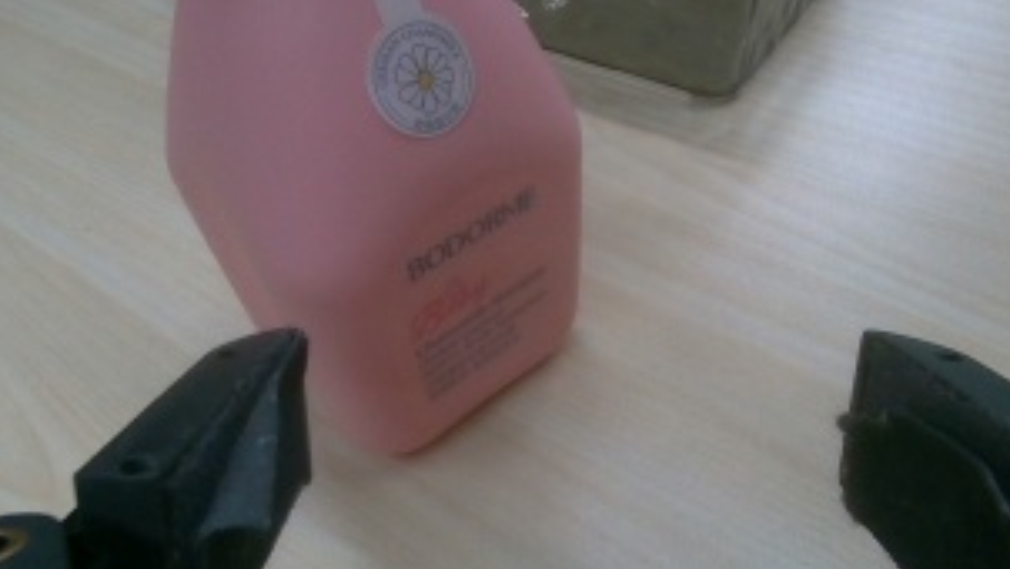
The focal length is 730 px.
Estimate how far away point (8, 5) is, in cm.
34.5
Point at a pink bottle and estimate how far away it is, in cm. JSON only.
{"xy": [376, 142], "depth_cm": 11.3}
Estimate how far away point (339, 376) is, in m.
0.144
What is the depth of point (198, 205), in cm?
13.8
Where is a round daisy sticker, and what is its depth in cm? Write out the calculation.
Pixel: (423, 68)
Endpoints: (421, 18), (421, 135)
Size in pixels = 135 - 18 = 117 px
Actual size ≈ 1.7 cm
Depth = focal length * actual size / size in pixels = 730 * 1.7 / 117 = 10.6 cm
